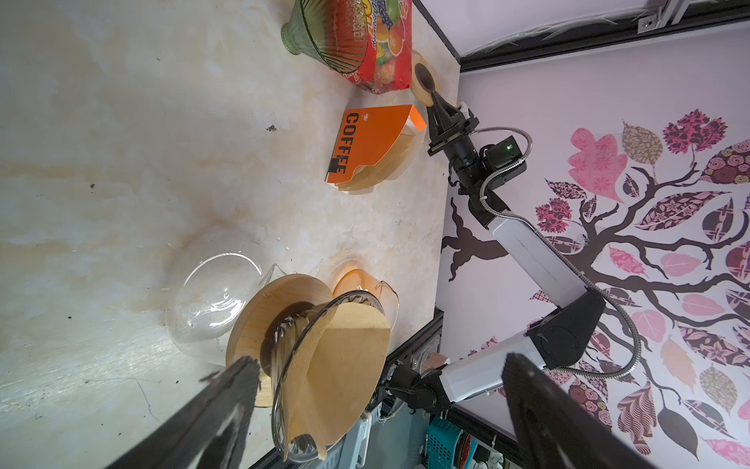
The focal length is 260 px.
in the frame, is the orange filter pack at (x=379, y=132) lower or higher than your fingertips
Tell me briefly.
The orange filter pack at (x=379, y=132) is higher in the frame.

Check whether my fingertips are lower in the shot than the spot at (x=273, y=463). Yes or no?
No.

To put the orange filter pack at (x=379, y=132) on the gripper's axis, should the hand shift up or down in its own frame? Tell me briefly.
Move the gripper up.

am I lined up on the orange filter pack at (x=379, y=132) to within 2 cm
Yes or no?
No.

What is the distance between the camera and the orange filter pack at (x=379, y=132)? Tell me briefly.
The depth is 35.6 cm.

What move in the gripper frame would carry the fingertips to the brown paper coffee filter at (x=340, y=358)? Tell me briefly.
Go 3.1 cm left, 10.9 cm down and 9.0 cm forward.

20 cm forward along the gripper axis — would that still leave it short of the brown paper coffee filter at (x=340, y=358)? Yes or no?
No.

